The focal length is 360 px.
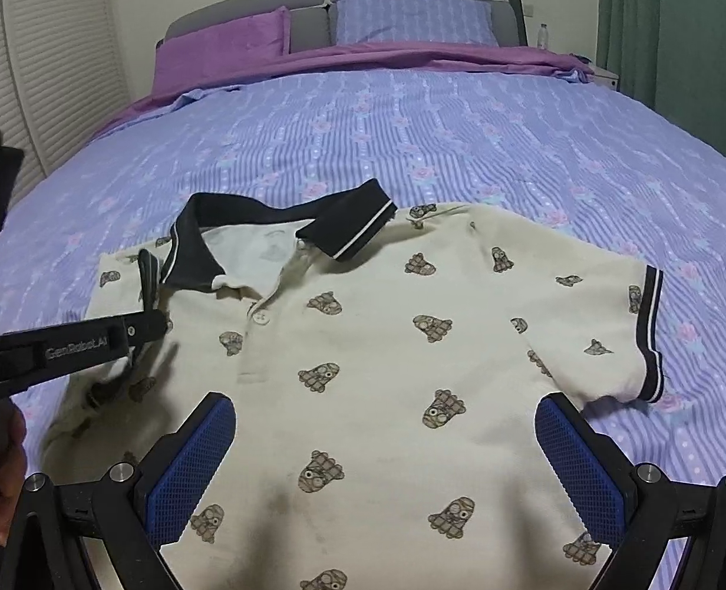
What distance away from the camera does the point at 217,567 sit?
0.132 metres

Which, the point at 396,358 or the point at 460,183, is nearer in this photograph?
the point at 396,358

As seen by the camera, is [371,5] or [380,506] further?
[371,5]

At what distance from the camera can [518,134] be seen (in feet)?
1.302

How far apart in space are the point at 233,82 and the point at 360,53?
1.246 feet

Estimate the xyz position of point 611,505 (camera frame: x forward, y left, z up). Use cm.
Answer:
(5.8, -5.6, -4.9)

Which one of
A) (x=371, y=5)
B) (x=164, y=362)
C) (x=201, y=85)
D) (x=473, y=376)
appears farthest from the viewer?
(x=371, y=5)

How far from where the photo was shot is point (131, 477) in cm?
6.7

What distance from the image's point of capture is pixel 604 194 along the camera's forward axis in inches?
11.56

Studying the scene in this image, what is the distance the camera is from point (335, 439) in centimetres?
17.5

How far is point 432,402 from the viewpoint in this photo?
0.184 metres

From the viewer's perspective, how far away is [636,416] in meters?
0.157

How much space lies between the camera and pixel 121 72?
64.83 inches

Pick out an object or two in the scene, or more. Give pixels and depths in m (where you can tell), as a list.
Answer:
- black collar (204, 235): 0.301 m
- slatted white door (45, 58)
- green curtain (705, 29)
- cream polo shirt (381, 341): 0.215 m
- lilac flowered bedspread (499, 129): 0.411 m

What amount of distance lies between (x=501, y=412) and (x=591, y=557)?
0.314ft

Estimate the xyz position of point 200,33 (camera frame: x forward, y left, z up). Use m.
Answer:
(1.328, 0.832, 1.275)

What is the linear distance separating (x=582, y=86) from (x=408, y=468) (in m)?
0.854

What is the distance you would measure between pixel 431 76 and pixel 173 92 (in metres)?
0.869
